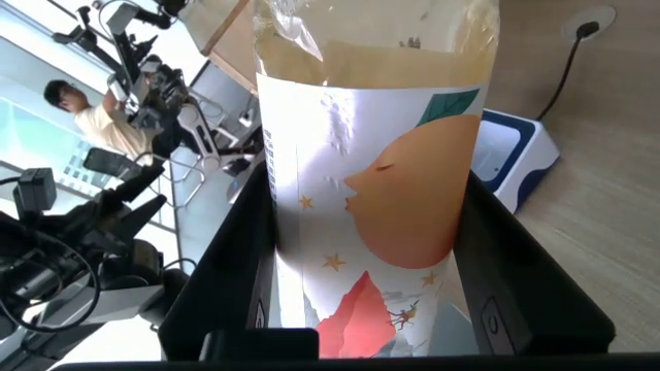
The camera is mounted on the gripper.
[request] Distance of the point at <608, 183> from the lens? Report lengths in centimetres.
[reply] 35.2 cm.
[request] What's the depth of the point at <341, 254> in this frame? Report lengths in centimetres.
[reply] 9.2 cm.
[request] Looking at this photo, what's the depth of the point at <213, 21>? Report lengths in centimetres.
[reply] 84.9 cm.
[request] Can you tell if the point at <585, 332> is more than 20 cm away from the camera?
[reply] Nope.
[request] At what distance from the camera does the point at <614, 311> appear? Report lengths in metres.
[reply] 0.300 m.
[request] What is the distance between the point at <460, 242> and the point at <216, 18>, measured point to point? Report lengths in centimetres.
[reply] 91.9 cm.
